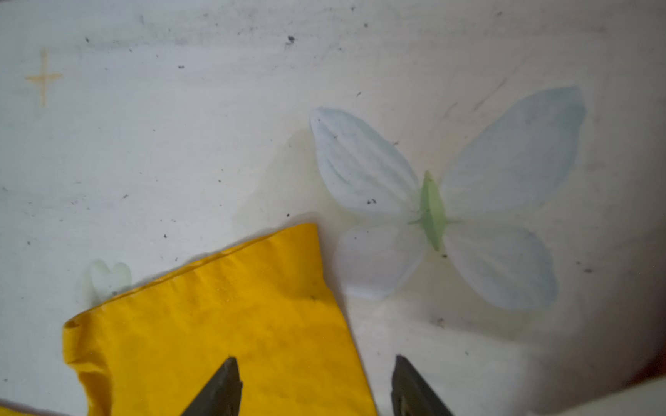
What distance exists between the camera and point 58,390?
0.514 feet

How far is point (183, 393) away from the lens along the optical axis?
0.132m

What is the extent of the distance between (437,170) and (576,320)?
2.91 inches

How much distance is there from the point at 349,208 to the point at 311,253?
27mm

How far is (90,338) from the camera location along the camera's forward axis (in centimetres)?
14.3

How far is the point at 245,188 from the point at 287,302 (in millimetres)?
58

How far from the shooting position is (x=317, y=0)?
0.415 feet

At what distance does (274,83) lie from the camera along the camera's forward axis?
13.0 centimetres

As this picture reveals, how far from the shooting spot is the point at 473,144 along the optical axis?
0.112 metres

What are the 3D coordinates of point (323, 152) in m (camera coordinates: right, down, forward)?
(-0.005, -0.024, 0.124)

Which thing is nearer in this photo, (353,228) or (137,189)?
(353,228)

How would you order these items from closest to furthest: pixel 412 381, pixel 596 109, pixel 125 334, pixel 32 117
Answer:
pixel 412 381, pixel 596 109, pixel 125 334, pixel 32 117

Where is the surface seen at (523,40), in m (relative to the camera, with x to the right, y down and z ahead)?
(0.073, -0.060, 0.110)

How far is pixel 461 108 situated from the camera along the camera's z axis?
0.371 feet

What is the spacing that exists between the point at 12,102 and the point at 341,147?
234 mm

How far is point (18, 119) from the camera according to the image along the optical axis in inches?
6.56

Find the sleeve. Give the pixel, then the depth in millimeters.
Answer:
[213, 318], 130 millimeters

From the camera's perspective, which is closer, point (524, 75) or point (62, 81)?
point (524, 75)
